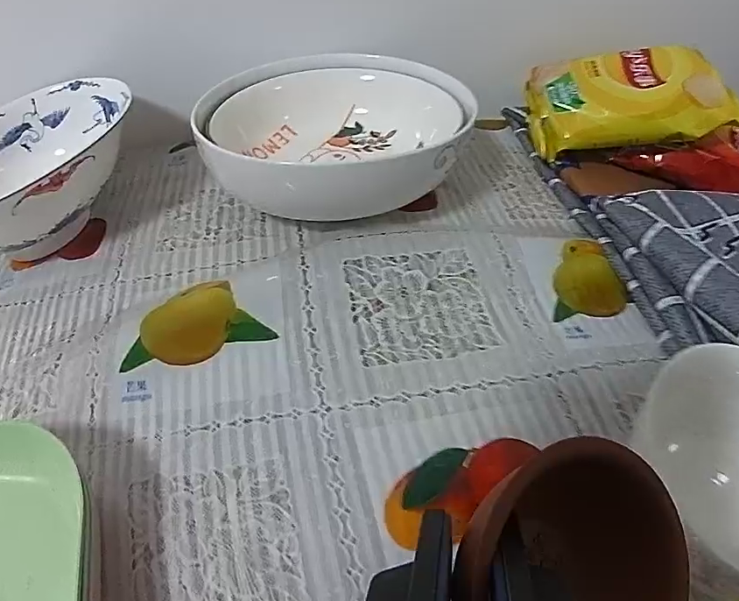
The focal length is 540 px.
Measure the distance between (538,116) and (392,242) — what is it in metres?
0.176

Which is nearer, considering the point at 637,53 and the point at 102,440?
the point at 102,440

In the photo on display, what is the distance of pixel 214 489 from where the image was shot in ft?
0.752

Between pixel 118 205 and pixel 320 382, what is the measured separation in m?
0.246

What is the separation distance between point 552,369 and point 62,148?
1.371ft

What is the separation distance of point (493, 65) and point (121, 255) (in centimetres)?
35.8

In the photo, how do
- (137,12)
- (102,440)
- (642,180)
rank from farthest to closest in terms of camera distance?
(642,180), (137,12), (102,440)

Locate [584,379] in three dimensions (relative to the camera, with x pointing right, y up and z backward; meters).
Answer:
(0.116, -0.042, -0.275)

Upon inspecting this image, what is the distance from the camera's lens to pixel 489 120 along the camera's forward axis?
49.7 cm

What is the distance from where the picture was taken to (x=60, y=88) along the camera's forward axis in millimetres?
380

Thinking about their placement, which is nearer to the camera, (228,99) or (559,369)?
(559,369)

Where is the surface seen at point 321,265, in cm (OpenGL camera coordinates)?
(-2.9, 2.1, -32.7)

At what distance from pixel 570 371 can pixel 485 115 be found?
31.3 cm

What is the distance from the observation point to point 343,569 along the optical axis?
204 mm

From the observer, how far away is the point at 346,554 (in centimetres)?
20.9

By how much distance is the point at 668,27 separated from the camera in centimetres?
45.0

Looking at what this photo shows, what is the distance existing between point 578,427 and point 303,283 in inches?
6.86

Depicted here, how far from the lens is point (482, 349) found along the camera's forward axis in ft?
0.945

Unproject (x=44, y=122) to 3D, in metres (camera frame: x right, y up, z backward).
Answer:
(-0.283, 0.162, -0.386)

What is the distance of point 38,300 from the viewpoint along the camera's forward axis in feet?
1.041

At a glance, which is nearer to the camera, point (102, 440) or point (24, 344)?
point (102, 440)

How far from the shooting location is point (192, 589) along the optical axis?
0.642 ft

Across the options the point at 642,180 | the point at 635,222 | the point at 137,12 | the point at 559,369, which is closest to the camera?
the point at 559,369
